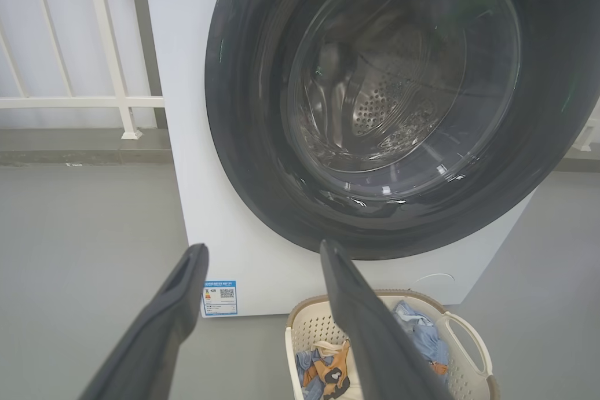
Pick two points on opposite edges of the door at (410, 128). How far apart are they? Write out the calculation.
Actual span ≈ 41.3 cm
Opposite edges: (209, 128), (580, 128)
Span in the image = 580 − 209 = 371 px
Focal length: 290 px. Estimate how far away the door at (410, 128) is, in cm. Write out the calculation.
Depth = focal length × actual span / span in the image = 290 × 41.3 / 371 = 32.3 cm
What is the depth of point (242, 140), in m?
0.31
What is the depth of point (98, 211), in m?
0.68
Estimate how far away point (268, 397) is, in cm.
44.5
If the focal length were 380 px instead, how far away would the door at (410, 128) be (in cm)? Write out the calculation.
Depth = focal length × actual span / span in the image = 380 × 41.3 / 371 = 42.3 cm
